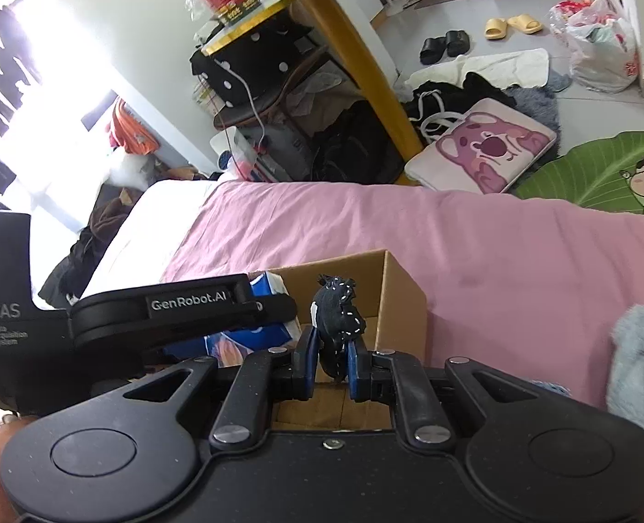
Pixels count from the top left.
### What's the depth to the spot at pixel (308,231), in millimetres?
Close to 421 mm.

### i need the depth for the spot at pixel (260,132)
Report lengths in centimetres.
The depth is 109.1 cm.

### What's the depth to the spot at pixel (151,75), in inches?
I'd say 41.1 in.

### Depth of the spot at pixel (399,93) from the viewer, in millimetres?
1111 mm or so.

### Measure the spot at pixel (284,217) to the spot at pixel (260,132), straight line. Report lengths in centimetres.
75.0 cm or so.

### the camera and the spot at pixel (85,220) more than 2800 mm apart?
no

